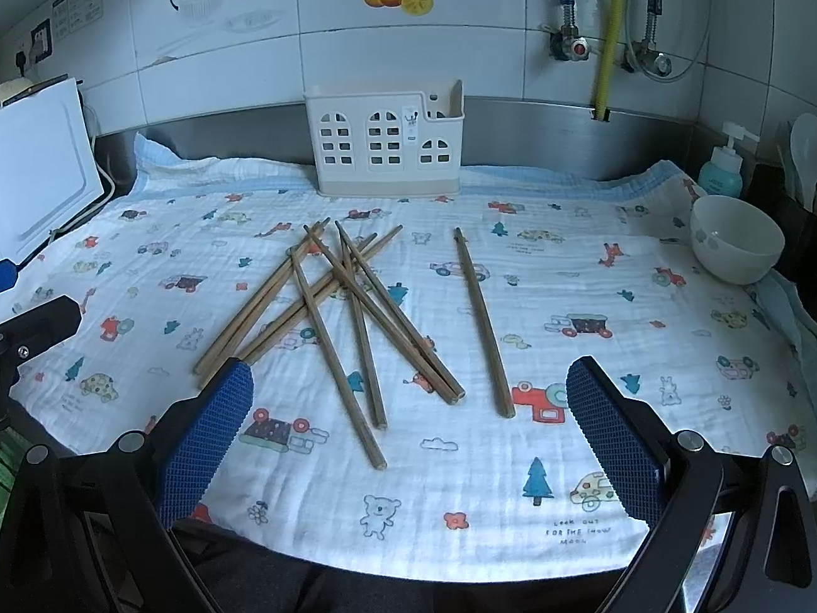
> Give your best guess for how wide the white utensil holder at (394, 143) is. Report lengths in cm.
18.8 cm
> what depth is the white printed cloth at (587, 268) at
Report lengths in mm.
358 mm
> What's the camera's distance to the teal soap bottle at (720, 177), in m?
0.375 m
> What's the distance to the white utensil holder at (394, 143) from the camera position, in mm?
460 mm
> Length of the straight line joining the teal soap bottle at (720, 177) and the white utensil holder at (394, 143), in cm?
43.2 cm
